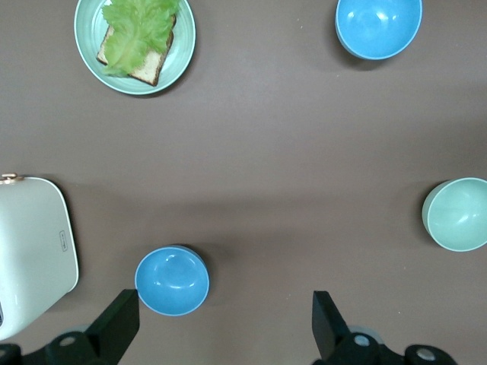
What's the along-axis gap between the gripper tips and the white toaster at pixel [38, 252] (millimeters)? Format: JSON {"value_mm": 297}
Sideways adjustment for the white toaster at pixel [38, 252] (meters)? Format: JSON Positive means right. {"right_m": -0.321}
